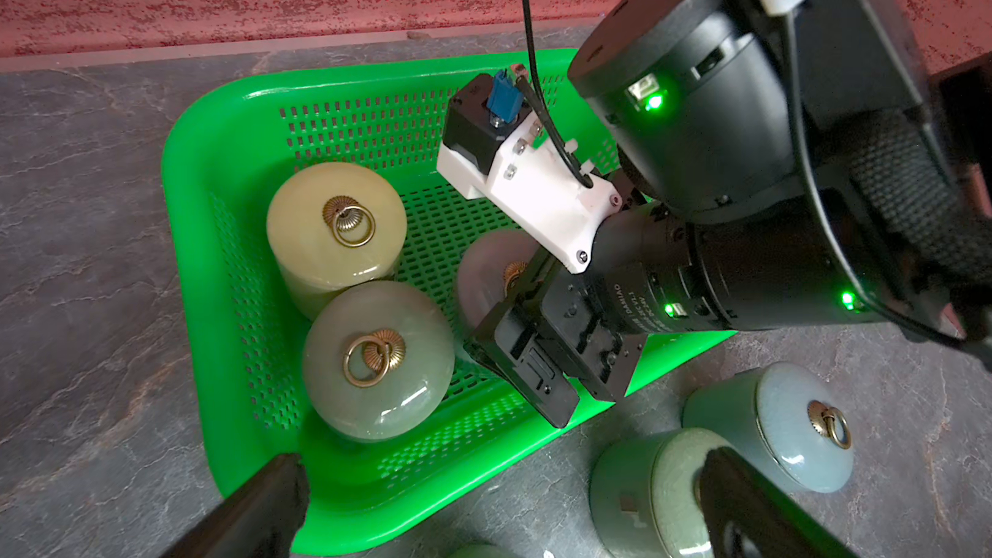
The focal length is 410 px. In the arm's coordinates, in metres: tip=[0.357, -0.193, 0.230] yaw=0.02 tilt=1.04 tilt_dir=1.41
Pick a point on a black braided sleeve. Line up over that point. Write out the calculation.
Black braided sleeve: pixel (913, 208)
Where the gripper would land: (429, 486)
Gap right in the image ≈ 0.094 m
Gap up in the image ≈ 0.053 m
Image right, in the arm's axes = (cos(yaw), sin(yaw)) = (cos(0.02), sin(0.02)) = (1.000, 0.020)
Image up, in the arm's axes = (-sin(yaw), cos(yaw)) = (-0.020, 1.000)
Move = gap right × image right + gap up × image up = 0.094 × (1.000, 0.020) + 0.053 × (-0.020, 1.000) = (0.093, 0.055) m
New position = tip + move = (0.357, -0.193) + (0.093, 0.055) = (0.450, -0.138) m
Length of the move = √(0.093² + 0.055²) = 0.108 m
Lined up before moving (within 0.02 m)? 0.108 ≥ 0.02, so no
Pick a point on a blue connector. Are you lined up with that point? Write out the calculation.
Blue connector: pixel (501, 95)
Where the gripper would land: (429, 486)
Gap right in the image ≈ 0.005 m
Gap up in the image ≈ 0.137 m
Image right, in the arm's axes = (cos(yaw), sin(yaw)) = (cos(0.02), sin(0.02)) = (1.000, 0.020)
Image up, in the arm's axes = (-sin(yaw), cos(yaw)) = (-0.020, 1.000)
Move = gap right × image right + gap up × image up = 0.005 × (1.000, 0.020) + 0.137 × (-0.020, 1.000) = (0.002, 0.137) m
New position = tip + move = (0.357, -0.193) + (0.002, 0.137) = (0.359, -0.056) m
Length of the move = √(0.002² + 0.137²) = 0.137 m
Lined up (within 0.02 m)? 0.137 ≥ 0.02, so no
